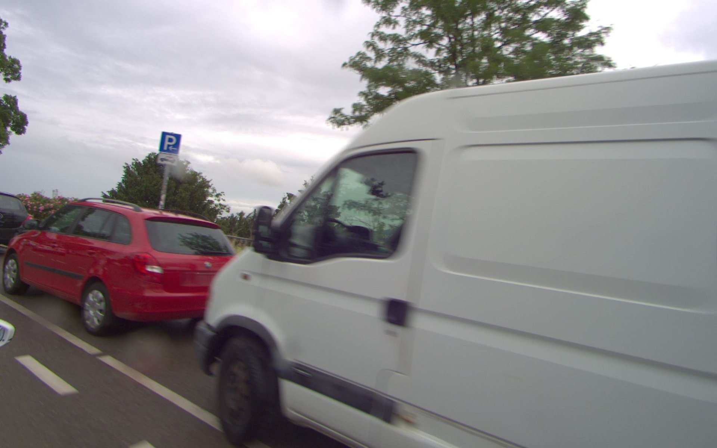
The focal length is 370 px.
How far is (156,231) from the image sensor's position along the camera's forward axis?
4.15 m

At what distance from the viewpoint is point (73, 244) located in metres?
4.59

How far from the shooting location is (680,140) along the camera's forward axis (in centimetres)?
152

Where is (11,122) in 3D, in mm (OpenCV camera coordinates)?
(-21692, -6688, 22897)

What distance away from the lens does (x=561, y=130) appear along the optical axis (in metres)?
1.75

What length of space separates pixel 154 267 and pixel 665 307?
169 inches

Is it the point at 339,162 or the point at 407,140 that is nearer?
the point at 407,140

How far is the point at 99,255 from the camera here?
4.28 meters

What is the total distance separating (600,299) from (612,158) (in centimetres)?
61

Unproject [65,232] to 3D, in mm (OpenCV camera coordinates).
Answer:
(-3988, -29, 4983)

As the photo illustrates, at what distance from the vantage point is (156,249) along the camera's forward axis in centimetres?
415

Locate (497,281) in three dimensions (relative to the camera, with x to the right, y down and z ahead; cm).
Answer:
(65, 22, 175)

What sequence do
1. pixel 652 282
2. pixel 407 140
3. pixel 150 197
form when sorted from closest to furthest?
pixel 652 282, pixel 407 140, pixel 150 197

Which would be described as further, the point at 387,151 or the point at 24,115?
the point at 24,115

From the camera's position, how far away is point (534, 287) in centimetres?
166

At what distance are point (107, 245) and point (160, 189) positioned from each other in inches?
741

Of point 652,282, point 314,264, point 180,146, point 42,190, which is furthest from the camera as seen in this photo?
point 42,190

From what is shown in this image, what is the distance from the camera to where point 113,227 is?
4.47 meters

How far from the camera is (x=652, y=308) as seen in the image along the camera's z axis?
1.44 m

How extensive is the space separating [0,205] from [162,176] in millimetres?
14418

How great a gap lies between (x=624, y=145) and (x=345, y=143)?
1450mm

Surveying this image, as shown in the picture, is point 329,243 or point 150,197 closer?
point 329,243

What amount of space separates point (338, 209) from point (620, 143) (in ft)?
5.03
